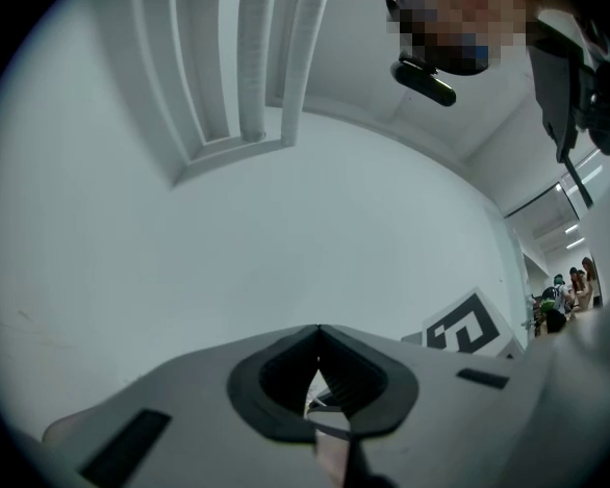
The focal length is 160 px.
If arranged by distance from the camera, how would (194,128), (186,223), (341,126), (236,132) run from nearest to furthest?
(186,223) → (194,128) → (236,132) → (341,126)

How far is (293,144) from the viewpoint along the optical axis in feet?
2.661

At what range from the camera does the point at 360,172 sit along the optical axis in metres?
0.812

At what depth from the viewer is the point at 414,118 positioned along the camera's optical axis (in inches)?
49.54

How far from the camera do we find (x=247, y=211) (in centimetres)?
61.6

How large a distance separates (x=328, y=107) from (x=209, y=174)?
1490mm

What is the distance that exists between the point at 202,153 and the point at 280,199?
561 mm

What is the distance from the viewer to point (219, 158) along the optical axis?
28.33 inches

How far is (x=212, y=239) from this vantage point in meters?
0.550

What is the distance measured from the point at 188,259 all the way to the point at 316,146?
2.873 feet

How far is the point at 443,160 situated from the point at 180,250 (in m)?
2.556

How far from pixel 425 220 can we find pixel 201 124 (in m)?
1.363

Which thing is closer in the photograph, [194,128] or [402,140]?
[194,128]

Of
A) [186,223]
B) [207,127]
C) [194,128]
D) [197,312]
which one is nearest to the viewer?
[197,312]

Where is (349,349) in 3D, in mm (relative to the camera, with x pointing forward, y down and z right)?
(71, 56, 23)

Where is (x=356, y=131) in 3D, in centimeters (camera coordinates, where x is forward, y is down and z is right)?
(101.9, -86.4, 37.9)

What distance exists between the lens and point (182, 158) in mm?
638

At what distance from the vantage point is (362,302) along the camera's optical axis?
53.0 centimetres

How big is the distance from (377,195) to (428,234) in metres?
0.359

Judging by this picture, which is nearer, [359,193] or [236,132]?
[359,193]

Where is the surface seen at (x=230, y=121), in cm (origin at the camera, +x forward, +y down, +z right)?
(73.2, -70.2, -43.3)

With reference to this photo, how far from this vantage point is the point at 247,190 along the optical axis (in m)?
0.657

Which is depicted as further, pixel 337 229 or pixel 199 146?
pixel 199 146
